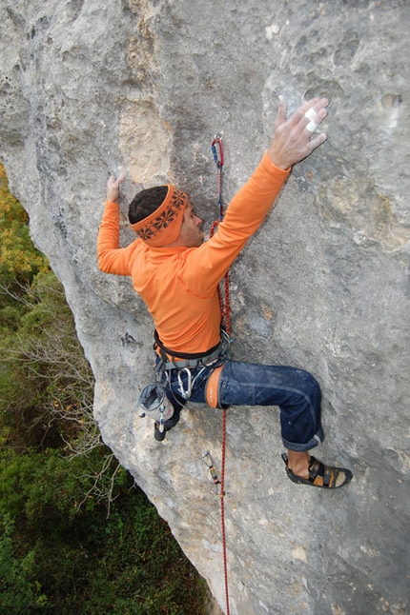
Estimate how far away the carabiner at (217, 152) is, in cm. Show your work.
Edge pixels: (216, 135), (220, 168)
Real size ≈ 18.0 cm
Apparent size = √((220 − 216)² + (168 − 135)²) = 33 px
Focal length ≈ 500 px
Distance = focal length × real size ÷ apparent size = 500 × 18.0 ÷ 33 = 272.7 cm
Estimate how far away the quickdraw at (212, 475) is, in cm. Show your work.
Edge pixels: (205, 452), (219, 493)
Real size ≈ 34.6 cm
Apparent size = √((219 − 205)² + (493 − 452)²) = 43 px
Distance = focal length × real size ÷ apparent size = 500 × 34.6 ÷ 43 = 402.3 cm
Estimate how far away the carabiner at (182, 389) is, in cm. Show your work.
Edge pixels: (183, 368), (187, 400)
Real size ≈ 20.0 cm
Apparent size = √((187 − 183)² + (400 − 368)²) = 32 px
Distance = focal length × real size ÷ apparent size = 500 × 20.0 ÷ 32 = 312.5 cm
